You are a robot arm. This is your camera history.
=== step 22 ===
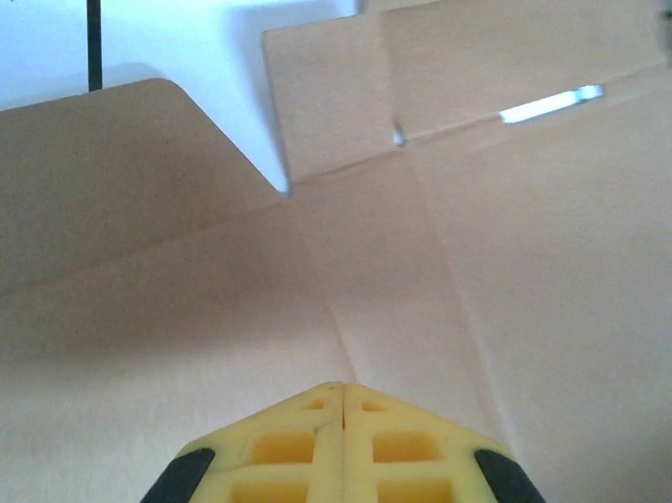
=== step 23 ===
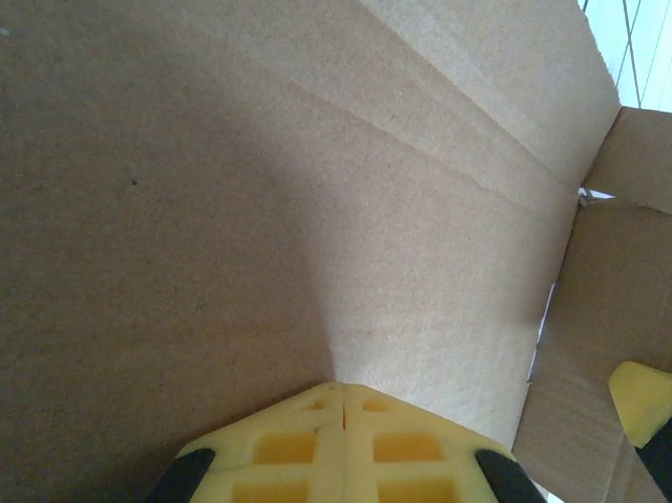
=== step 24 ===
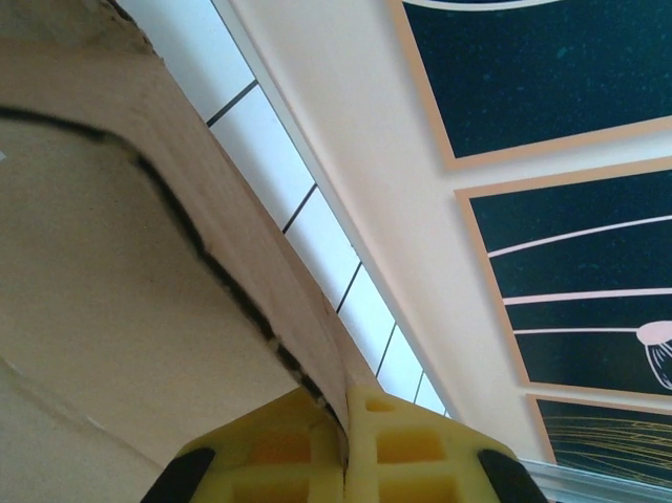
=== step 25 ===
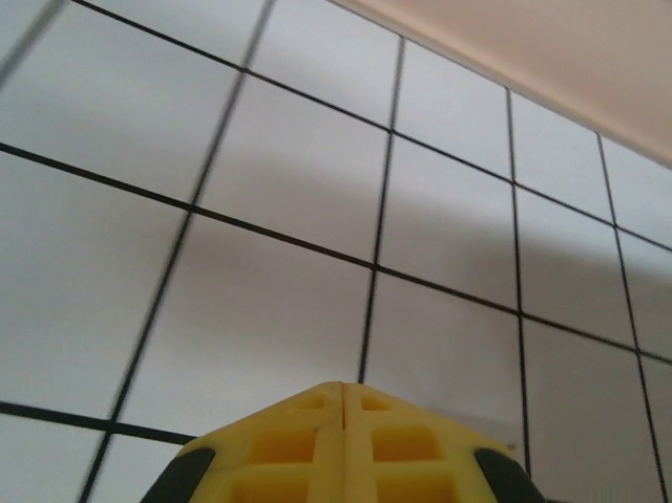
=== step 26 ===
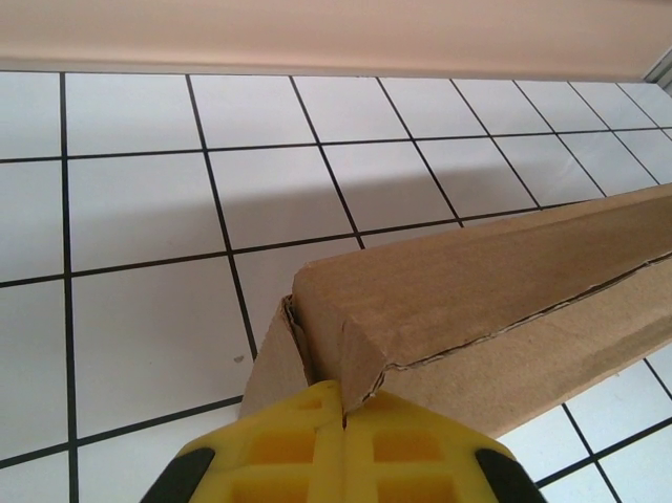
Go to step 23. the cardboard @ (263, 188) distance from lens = 7 centimeters
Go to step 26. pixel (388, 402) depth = 8 centimeters
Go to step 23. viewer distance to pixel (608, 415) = 21 centimeters
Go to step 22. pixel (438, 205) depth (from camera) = 17 centimeters
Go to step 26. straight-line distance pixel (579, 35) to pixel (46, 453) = 71 centimeters
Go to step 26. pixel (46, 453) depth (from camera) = 20 centimeters
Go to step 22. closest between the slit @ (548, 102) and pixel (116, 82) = Pixel (116, 82)
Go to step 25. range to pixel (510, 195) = 29 centimeters
